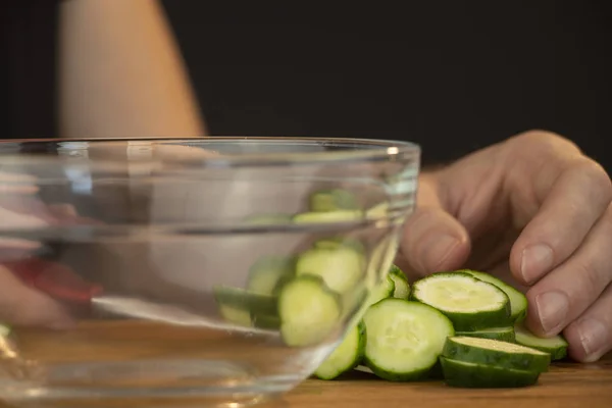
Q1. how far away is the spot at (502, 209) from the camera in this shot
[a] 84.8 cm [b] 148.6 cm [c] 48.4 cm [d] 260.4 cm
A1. [a] 84.8 cm

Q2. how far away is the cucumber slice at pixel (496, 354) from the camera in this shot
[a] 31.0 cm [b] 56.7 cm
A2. [b] 56.7 cm

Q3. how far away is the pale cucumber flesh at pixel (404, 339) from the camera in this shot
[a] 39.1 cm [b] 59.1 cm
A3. [b] 59.1 cm

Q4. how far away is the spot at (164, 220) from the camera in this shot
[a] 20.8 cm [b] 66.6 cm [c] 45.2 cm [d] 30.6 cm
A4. [c] 45.2 cm

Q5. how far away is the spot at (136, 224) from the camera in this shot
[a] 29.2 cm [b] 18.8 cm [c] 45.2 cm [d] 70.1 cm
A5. [c] 45.2 cm

